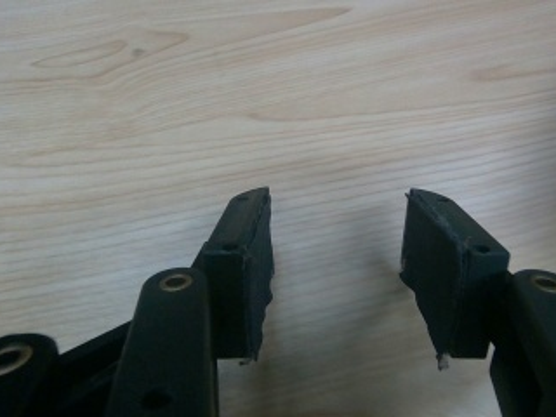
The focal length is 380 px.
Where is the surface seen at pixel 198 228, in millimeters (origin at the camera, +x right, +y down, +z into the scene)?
(-24, 6, 119)

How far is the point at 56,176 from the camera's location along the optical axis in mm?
131

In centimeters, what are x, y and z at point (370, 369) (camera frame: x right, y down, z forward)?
(2.4, 4.2, 9.7)

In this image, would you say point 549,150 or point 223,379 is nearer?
point 223,379

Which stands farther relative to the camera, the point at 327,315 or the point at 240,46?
the point at 240,46

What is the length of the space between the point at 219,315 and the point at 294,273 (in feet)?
0.133

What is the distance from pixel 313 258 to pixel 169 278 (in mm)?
52

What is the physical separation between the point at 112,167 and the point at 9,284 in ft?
0.148

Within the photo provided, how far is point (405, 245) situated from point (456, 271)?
0.096ft

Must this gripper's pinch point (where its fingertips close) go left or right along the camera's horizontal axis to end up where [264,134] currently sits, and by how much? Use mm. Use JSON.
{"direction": "left", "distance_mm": 22}

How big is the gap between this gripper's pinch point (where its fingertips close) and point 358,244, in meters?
0.008

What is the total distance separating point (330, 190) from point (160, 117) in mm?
68

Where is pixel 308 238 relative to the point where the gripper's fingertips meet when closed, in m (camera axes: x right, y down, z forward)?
(-0.008, 0.002, 0.003)

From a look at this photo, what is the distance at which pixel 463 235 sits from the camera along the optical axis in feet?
0.231

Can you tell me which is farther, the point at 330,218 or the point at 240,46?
the point at 240,46

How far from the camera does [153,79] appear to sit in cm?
15.0

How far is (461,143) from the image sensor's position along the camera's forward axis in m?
0.130

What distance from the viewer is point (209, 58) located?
15.5 centimetres

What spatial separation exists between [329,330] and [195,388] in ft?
0.194

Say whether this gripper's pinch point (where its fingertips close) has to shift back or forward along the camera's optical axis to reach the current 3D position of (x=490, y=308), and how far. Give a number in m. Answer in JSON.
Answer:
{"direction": "back", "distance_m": 0.045}

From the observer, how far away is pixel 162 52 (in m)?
0.157

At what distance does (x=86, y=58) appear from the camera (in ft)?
0.516

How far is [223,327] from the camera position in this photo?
0.241 feet

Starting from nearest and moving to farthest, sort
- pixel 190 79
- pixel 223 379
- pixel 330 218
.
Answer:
pixel 223 379, pixel 330 218, pixel 190 79

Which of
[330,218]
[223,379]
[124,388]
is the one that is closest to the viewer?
[124,388]

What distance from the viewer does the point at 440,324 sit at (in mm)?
74

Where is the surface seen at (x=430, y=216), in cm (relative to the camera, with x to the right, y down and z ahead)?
(3.3, 0.2, 8.0)
